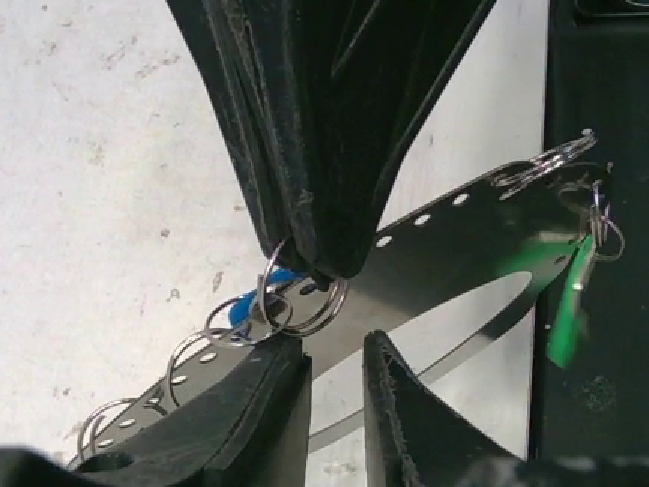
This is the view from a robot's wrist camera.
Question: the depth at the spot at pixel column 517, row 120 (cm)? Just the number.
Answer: 33.5

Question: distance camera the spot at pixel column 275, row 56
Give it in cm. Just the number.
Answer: 11.1

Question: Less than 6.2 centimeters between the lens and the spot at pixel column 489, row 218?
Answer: No

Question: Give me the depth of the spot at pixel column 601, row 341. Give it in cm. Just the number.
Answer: 27.6

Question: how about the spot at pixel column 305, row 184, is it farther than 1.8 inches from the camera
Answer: Yes

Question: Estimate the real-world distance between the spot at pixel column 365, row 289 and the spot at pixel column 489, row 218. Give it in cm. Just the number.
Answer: 3.4

